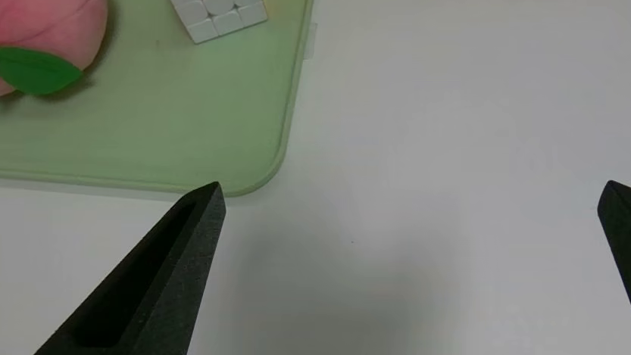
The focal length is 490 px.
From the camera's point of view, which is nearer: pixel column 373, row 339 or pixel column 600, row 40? pixel column 373, row 339
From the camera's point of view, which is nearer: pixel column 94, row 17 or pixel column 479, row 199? pixel column 479, row 199
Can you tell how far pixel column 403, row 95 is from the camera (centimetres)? 32.2
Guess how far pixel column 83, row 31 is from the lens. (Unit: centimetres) 32.6
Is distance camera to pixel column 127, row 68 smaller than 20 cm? Nope.
